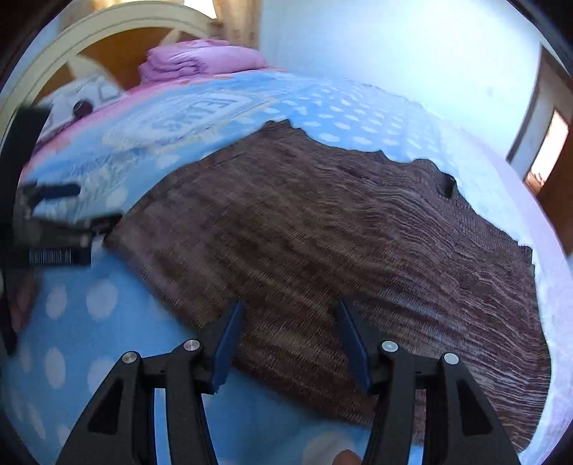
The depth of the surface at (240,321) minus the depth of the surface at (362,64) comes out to -1.26 m.
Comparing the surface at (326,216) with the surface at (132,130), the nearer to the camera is the surface at (326,216).
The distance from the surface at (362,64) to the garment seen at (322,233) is 2.10 m.
